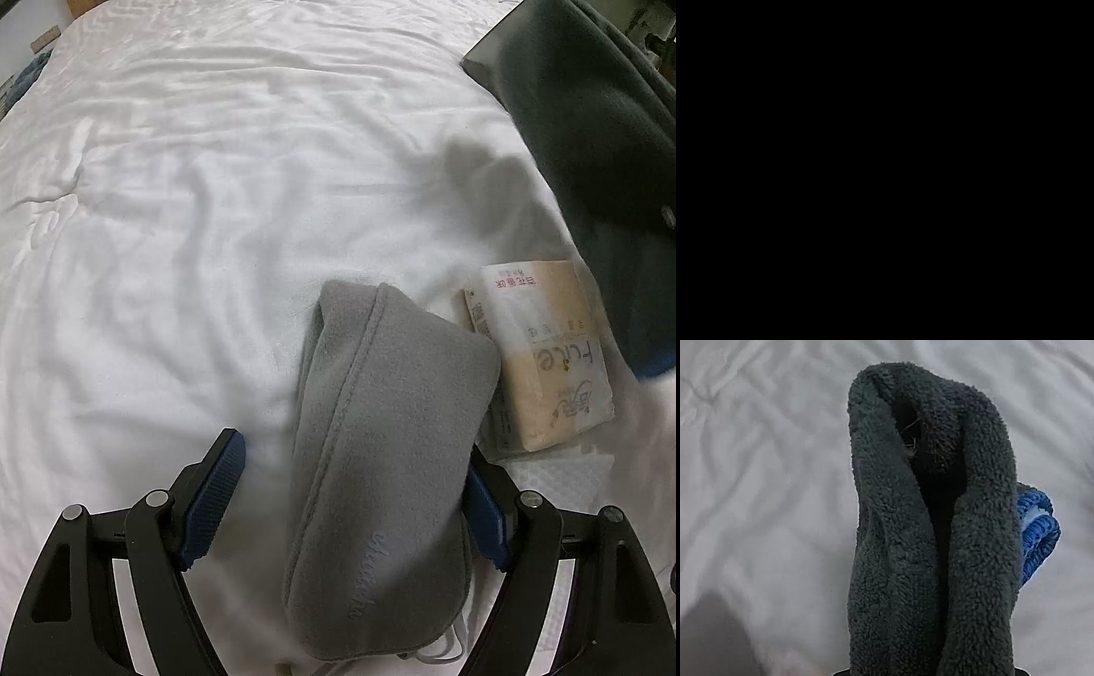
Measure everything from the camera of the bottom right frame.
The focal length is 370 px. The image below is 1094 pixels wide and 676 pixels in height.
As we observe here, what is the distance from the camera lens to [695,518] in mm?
180

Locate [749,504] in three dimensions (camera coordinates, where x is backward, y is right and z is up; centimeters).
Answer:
(-18.1, -7.2, 0.3)

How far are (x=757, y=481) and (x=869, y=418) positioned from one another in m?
0.121

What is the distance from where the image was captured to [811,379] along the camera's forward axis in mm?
207

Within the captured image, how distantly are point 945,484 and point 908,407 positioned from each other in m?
0.021

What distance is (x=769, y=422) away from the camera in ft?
0.655

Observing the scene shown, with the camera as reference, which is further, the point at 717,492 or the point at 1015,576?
the point at 717,492

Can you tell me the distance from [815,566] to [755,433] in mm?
90

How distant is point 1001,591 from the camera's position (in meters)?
0.067

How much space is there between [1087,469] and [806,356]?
178 millimetres

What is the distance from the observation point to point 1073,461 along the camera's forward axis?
18.2 centimetres

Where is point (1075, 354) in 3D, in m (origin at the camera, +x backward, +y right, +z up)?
(-0.215, 0.127, 0.112)

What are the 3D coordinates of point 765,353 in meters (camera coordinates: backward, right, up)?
(-0.211, -0.080, 0.100)

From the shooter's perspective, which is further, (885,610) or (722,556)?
(722,556)

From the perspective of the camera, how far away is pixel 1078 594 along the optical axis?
15.2cm

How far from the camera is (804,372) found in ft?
0.684

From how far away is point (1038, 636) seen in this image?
0.474 ft

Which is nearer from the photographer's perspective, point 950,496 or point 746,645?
point 950,496

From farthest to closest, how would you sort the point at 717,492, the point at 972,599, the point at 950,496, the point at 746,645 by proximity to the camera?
the point at 717,492, the point at 746,645, the point at 950,496, the point at 972,599

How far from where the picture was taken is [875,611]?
0.071 m

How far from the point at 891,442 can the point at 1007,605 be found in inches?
1.73

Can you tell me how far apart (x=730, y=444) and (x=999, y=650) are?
7.35 inches

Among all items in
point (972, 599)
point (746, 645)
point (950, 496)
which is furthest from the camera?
point (746, 645)
